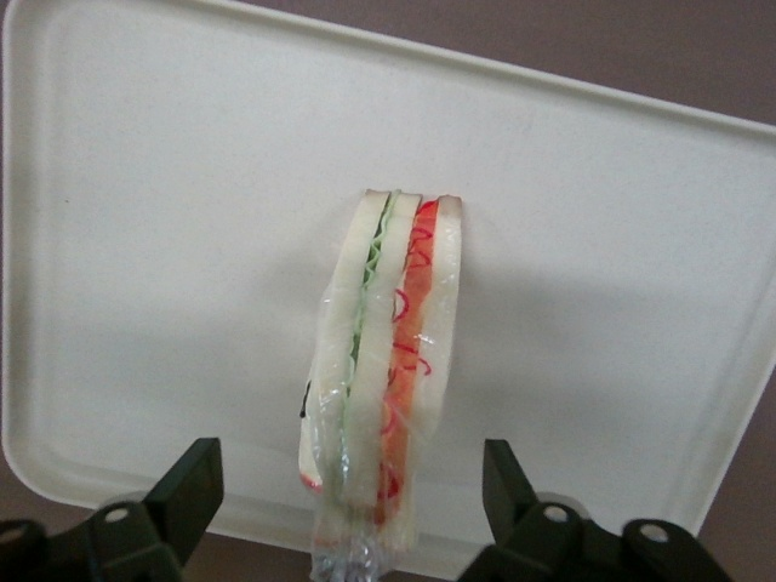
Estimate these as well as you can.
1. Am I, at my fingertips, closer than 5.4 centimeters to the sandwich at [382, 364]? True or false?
True
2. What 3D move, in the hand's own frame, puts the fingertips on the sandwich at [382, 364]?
Right: 0.9 centimeters, up: 2.9 centimeters, forward: 0.5 centimeters
